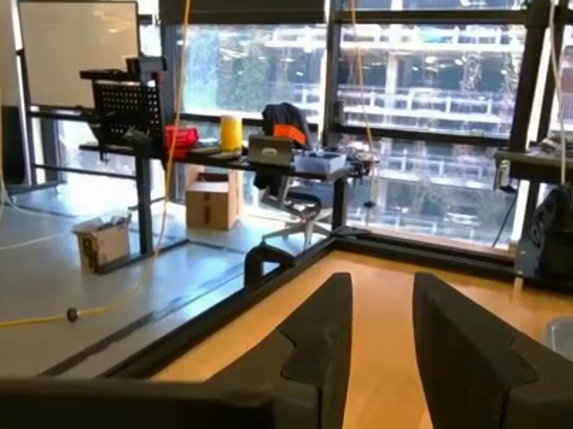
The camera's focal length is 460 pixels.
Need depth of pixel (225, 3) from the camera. 3.383 meters
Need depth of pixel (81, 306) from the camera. 2.395 meters
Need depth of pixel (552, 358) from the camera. 0.061 meters
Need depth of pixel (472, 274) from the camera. 0.690 meters
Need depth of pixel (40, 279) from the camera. 2.685 meters
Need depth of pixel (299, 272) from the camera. 0.684 meters
